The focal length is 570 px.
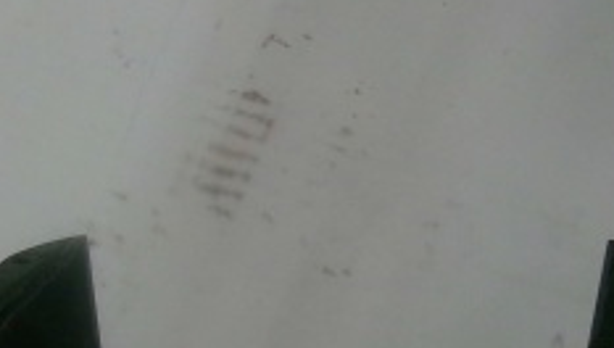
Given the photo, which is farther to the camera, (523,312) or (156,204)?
(156,204)

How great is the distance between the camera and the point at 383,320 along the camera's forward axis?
30.2 centimetres

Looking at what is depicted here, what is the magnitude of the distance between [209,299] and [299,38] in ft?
0.50

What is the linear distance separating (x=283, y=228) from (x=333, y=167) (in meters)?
0.04

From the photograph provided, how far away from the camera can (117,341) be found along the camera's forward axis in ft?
1.04

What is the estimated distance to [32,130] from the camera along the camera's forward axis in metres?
0.34

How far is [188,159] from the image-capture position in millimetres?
324

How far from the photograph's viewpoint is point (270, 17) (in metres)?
0.33

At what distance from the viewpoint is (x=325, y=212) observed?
1.024ft

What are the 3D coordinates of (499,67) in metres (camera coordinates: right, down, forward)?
(0.101, -0.056, 0.311)

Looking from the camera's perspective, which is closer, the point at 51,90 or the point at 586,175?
the point at 586,175

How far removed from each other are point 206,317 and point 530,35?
23.1cm

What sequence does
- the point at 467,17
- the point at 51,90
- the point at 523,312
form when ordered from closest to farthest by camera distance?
1. the point at 523,312
2. the point at 467,17
3. the point at 51,90

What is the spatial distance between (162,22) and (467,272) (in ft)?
0.72

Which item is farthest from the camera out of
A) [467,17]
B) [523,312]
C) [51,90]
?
[51,90]

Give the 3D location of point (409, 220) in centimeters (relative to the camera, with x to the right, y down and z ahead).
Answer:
(5.4, 2.5, 30.7)

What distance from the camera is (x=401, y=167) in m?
0.31

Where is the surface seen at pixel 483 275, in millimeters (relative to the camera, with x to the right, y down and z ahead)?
(92, 53, 300)

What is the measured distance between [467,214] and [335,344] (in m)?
0.10

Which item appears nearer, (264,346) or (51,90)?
(264,346)

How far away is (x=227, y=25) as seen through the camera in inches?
13.00

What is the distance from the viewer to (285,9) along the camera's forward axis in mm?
327

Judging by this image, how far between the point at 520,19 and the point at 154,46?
0.661 feet
